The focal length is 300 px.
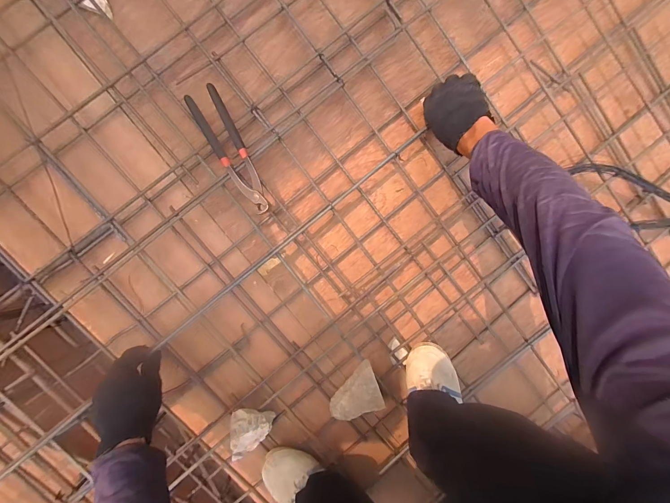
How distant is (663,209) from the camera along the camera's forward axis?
630 mm

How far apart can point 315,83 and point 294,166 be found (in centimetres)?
15.5

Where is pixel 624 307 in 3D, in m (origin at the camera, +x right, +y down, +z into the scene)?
(0.206, 0.040, 0.213)

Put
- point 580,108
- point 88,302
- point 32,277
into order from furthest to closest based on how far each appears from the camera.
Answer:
point 580,108 > point 88,302 > point 32,277

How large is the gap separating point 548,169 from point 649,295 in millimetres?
156

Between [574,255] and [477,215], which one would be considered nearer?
[574,255]

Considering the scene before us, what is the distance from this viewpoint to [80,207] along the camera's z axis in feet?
1.68

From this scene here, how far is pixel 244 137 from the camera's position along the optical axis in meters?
0.55

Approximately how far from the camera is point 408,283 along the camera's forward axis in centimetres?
59.2

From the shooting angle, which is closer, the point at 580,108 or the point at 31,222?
the point at 31,222

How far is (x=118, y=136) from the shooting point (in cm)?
51.1

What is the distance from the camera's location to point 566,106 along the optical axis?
23.70 inches

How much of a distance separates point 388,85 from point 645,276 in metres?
0.49

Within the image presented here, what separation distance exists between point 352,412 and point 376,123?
53.6 cm

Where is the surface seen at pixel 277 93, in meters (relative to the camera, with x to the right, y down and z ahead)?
(-0.100, -0.278, 0.525)

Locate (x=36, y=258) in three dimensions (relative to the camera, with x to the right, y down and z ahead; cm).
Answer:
(-51.8, 1.2, 51.9)

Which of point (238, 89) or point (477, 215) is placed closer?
point (238, 89)

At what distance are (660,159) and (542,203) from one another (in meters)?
0.61

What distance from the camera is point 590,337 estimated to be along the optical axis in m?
0.21

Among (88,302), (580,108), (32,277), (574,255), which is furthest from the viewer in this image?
(580,108)

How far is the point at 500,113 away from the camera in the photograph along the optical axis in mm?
568

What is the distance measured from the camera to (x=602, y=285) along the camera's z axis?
0.23 m

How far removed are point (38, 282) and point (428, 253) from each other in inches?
26.60
